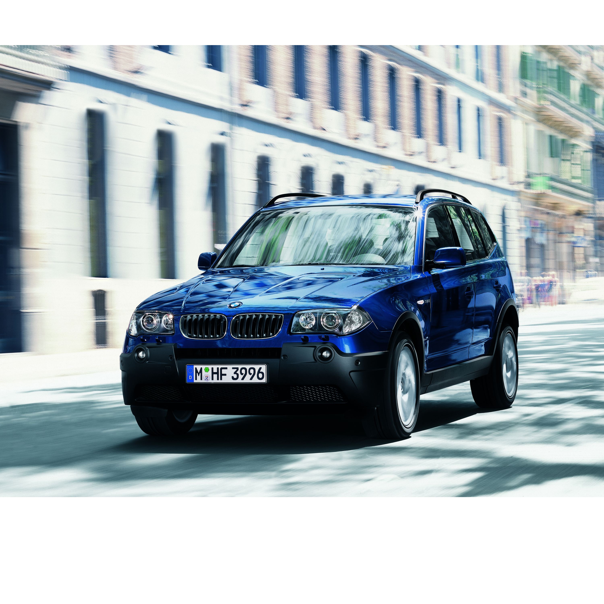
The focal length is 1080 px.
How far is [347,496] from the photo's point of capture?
226 inches

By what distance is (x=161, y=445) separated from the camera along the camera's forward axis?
25.3ft

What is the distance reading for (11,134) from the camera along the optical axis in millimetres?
18031

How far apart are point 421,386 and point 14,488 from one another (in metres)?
3.05

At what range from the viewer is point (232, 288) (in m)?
7.51

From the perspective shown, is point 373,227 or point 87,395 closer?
point 373,227

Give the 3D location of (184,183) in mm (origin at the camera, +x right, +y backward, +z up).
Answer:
(-2491, -22953, 2517)

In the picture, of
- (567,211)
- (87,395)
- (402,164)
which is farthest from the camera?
(567,211)

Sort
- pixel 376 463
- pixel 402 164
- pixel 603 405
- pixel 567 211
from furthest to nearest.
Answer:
pixel 567 211, pixel 402 164, pixel 603 405, pixel 376 463

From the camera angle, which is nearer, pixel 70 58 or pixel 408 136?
pixel 70 58

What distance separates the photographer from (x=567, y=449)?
735 centimetres

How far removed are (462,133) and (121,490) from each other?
36.1 m

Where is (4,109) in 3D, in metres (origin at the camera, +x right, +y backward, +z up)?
(-4.88, -17.70, 3.15)

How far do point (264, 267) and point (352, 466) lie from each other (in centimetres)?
213

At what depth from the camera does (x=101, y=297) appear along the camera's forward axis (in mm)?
19781

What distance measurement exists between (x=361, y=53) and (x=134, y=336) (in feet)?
84.0

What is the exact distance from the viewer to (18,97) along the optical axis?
17.9 meters

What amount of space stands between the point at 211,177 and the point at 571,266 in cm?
3168

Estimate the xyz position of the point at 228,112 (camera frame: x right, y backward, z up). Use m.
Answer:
(-1.67, -24.42, 4.29)

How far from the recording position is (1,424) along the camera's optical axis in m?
9.67

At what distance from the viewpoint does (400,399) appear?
7488 mm

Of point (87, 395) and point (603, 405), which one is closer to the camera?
point (603, 405)

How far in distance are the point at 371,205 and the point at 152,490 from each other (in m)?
3.58
